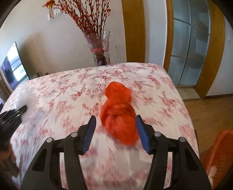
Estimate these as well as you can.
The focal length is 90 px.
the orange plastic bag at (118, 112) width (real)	6 cm
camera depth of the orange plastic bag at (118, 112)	15 cm
